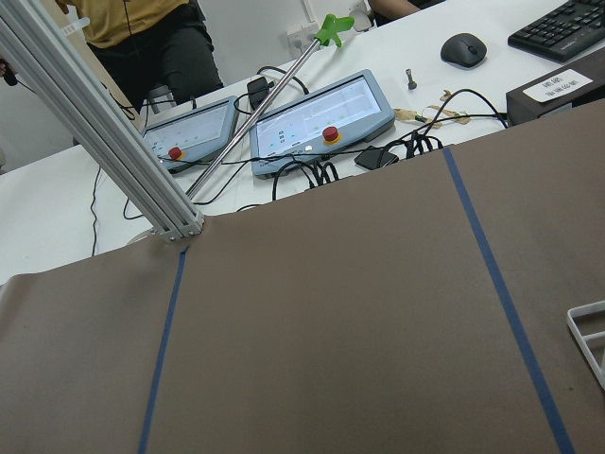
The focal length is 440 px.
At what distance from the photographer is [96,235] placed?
987 millimetres

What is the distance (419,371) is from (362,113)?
1.874 feet

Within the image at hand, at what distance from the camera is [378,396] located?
0.406m

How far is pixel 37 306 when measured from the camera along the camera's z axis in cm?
70.1

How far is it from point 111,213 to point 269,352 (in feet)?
2.318

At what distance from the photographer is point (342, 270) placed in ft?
1.713

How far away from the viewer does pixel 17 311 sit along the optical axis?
714mm

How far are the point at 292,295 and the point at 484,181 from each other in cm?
27.1

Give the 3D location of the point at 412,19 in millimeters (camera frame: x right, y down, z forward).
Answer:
(275, -520, 1102)

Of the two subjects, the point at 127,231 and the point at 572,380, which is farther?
the point at 127,231

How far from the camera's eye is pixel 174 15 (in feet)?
4.939

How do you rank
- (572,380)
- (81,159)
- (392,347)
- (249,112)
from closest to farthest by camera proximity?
(572,380), (392,347), (249,112), (81,159)

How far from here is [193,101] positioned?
4.002 ft

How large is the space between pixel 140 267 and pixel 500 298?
0.505 meters

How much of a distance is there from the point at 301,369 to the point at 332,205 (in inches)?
9.24

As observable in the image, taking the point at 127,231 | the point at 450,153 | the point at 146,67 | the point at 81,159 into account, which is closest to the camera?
the point at 450,153

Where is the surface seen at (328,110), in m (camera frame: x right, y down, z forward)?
(0.052, -0.241, 0.914)

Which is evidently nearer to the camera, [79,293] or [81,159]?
[79,293]

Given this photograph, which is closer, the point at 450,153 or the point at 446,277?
the point at 446,277

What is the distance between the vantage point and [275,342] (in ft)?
1.601

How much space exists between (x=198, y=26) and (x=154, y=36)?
158mm

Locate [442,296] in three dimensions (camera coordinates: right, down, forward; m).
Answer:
(0.143, 0.073, 0.449)

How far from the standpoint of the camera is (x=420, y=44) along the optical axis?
39.68 inches
